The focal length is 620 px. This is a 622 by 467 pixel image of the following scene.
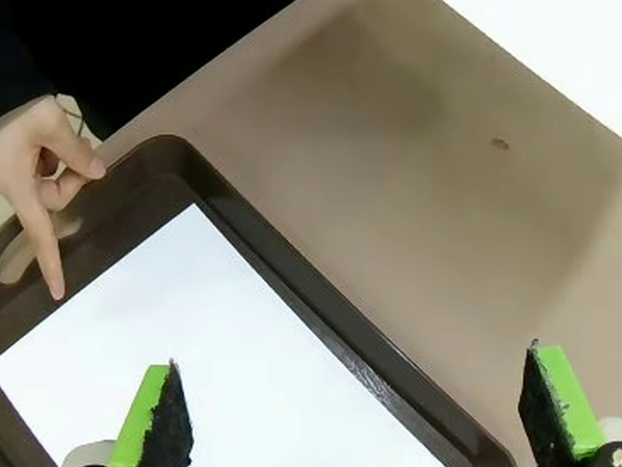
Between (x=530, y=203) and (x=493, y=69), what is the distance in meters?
0.143

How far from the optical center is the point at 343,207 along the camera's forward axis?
19.82 inches

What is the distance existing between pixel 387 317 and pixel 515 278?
115 millimetres

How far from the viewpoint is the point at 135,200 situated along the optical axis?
1.587 feet

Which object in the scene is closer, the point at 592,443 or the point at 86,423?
the point at 592,443

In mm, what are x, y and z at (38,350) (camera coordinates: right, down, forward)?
(-208, 92, 436)

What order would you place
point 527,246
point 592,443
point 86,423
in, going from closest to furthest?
point 592,443 → point 86,423 → point 527,246

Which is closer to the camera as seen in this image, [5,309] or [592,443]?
[592,443]

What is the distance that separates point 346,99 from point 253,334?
22.5 centimetres

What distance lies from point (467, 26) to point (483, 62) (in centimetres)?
4.5

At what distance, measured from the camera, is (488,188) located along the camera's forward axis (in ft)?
1.705

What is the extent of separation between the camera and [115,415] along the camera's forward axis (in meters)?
0.426

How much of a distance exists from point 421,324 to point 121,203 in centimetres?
25.6

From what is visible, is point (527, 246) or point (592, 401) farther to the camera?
point (527, 246)

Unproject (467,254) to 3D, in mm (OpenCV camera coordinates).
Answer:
(129, 19, 497)

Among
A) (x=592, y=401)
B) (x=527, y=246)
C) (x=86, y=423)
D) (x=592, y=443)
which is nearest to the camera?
(x=592, y=443)

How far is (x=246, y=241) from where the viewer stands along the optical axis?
1.573 ft

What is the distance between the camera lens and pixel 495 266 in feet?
1.624

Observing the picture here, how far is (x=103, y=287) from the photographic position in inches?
18.01

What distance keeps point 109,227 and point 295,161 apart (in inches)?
6.42

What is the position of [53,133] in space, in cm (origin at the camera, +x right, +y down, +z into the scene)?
(-16.7, -6.2, 37.1)

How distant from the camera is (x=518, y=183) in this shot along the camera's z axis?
0.524 m

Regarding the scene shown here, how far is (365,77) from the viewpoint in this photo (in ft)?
1.803
